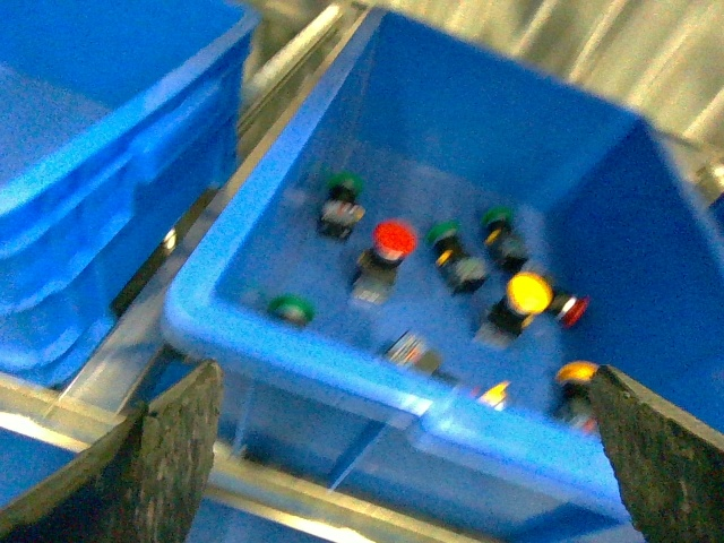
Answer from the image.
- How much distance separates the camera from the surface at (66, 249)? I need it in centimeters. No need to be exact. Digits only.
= 24
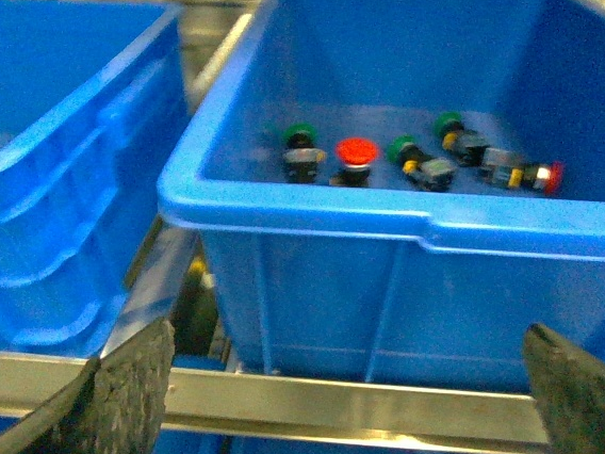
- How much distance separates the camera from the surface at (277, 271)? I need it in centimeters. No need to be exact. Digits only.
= 22
